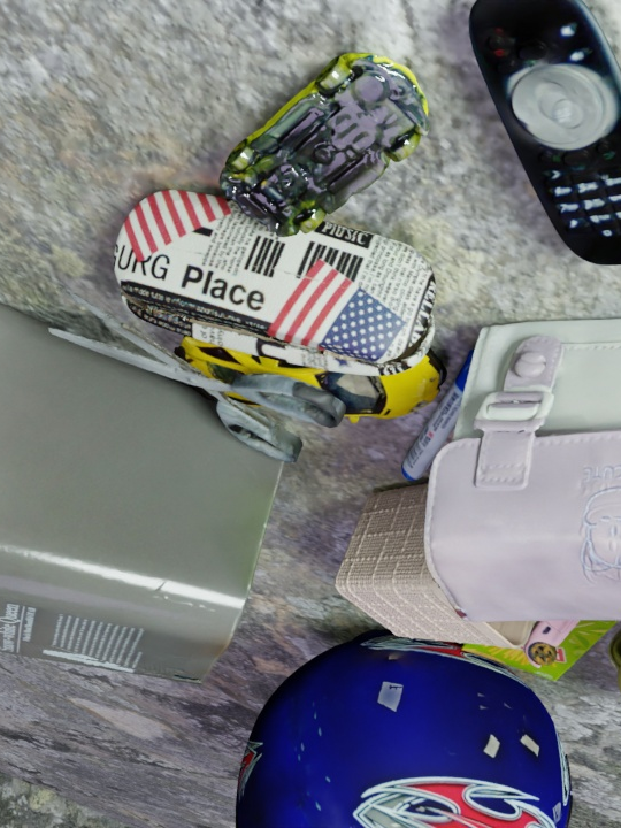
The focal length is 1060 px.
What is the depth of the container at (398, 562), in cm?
70.6
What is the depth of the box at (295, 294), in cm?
51.5
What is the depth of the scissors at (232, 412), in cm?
58.4
